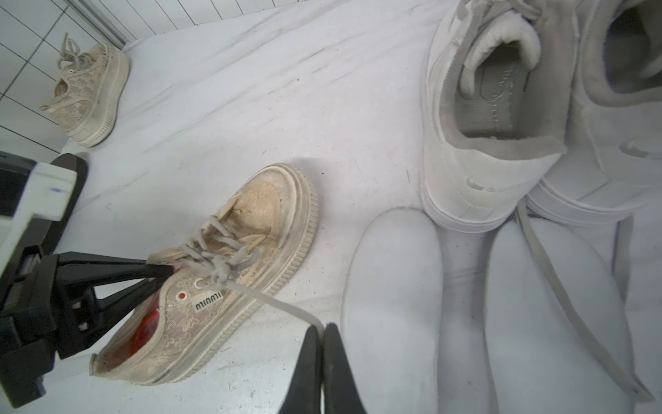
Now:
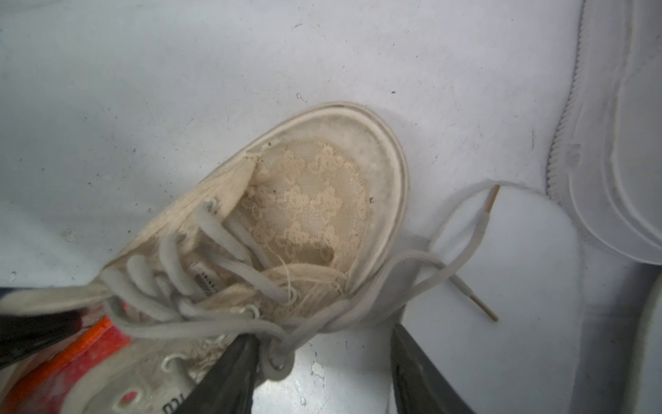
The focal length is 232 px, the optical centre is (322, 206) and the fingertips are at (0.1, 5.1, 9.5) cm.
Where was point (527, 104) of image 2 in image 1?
[401, 156]
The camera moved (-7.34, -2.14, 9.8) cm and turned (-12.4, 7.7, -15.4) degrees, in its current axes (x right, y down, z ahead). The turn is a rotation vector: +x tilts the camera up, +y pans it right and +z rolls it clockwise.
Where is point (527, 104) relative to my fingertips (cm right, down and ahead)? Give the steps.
Same point in image 1: (401, 156)
Lens distortion: small
Corrected for the turn = (401, 156) rotated by (12.4, -7.7, 15.4) degrees = (389, 124)
Parallax in x = 389 - 527 = -138 px
Pixels from centre = 389 - 322 = 67 px
Depth = (focal length · move right - pixels from centre · move ahead) / parallax = (232 · (-7.34) - 67 · 9.8) / (-138) = (-1702.88 - 656.6) / (-138) = -2359.48 / (-138) = 17.1 cm
Right of the camera ≈ 15.2 cm
Down from the camera ≈ -7.0 cm
From the fingertips = (right, down, depth) - fingertips = (15.2, -7.0, 17.1) - (0.1, 5.1, 9.5) = (15.1, -12.1, 7.6) cm
Is that point where the fingertips would close? no
